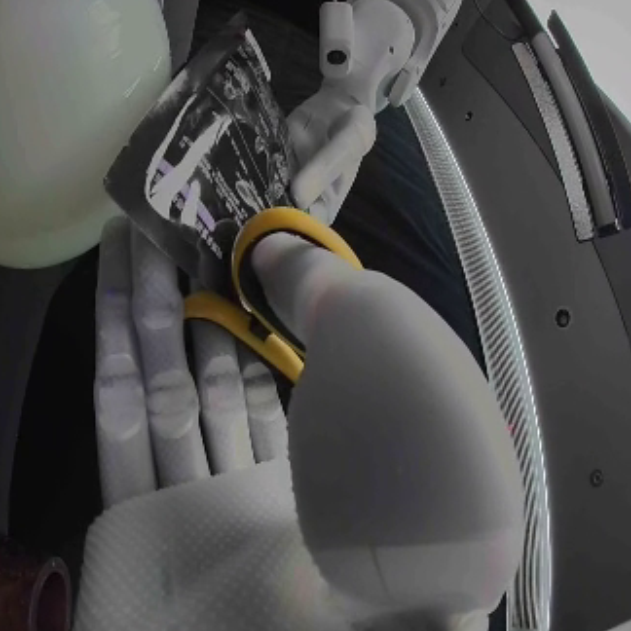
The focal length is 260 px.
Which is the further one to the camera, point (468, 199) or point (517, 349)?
point (468, 199)

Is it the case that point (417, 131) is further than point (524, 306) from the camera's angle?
Yes

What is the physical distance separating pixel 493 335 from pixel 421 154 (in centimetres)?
127.9

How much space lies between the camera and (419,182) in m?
1.636

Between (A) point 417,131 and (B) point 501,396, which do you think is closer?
(B) point 501,396

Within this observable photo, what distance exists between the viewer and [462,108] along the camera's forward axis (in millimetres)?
1632

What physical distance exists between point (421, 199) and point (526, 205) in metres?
0.648

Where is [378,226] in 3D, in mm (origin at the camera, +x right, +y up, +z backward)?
(299, 335, -1195)

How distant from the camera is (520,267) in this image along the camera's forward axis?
116.9 cm

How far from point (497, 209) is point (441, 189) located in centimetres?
46.2

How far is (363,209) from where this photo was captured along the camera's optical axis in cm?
118.0

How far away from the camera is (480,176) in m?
1.465

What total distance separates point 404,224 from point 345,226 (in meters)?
0.438

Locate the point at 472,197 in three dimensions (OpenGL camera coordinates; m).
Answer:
(1.022, 0.621, -1.480)

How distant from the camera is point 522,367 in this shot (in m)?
1.078

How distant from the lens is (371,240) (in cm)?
113.0

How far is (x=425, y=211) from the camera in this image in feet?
4.984

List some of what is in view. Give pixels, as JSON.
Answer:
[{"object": "balloon", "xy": [36, 82]}, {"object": "dark red tube", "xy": [8, 596]}, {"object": "yellow handles", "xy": [277, 221]}, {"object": "packet", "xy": [215, 139]}]
